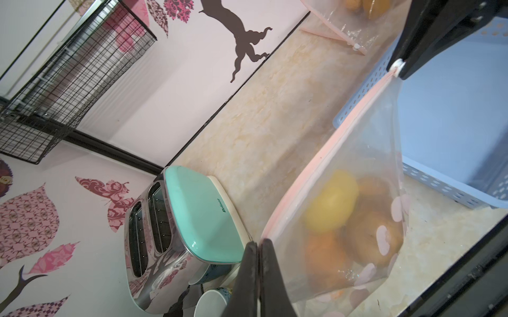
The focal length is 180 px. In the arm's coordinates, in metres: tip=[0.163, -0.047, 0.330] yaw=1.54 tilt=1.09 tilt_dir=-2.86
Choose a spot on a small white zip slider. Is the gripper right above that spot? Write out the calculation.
Small white zip slider: pixel (397, 65)
Going straight down, the gripper lands at: (342, 259)
Error right in the image ≈ 0.120 m
Error up in the image ≈ 0.157 m
Image right, in the arm's axes = (cos(yaw), sin(yaw)) = (cos(1.54), sin(1.54)) = (0.031, 1.000)
Image up, in the arm's axes = (-sin(yaw), cos(yaw)) = (-1.000, 0.031)
Move = error right × image right + error up × image up = 0.120 × (0.031, 1.000) + 0.157 × (-1.000, 0.031) = (-0.153, 0.125) m
Target = tip + move = (0.163, -0.047) + (-0.153, 0.125) = (0.010, 0.078) m
Distance to move = √((-0.153)² + 0.125²) = 0.198 m
Lined up (within 0.02 m)? 0.198 ≥ 0.02, so no
